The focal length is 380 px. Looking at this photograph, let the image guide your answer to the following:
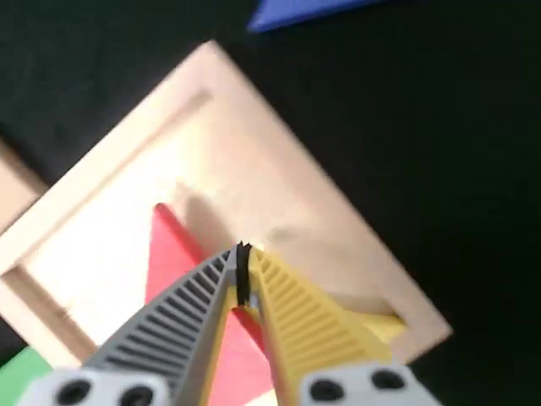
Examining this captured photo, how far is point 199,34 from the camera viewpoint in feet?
0.381

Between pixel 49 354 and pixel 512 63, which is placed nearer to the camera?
pixel 512 63

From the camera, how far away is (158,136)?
123 mm

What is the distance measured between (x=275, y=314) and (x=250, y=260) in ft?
0.085

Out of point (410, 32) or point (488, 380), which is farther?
point (488, 380)

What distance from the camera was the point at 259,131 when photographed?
0.391 ft

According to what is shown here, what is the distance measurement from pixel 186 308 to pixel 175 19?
0.274ft

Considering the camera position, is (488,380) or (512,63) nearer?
(512,63)

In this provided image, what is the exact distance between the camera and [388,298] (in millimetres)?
127

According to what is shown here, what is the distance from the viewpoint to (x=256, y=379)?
5.15 inches

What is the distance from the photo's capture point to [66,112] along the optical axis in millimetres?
124

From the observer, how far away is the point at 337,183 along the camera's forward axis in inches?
4.85

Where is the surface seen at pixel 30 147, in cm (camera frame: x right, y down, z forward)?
(-7.6, -1.7, 12.7)

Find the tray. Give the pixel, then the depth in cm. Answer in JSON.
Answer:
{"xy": [288, 169], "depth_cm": 12.1}

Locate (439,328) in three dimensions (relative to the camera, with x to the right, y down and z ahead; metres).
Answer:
(0.059, 0.043, 0.128)

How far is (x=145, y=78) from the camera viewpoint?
0.120 m

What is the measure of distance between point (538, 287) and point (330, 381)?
9.6cm

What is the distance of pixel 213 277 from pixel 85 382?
4.5 cm
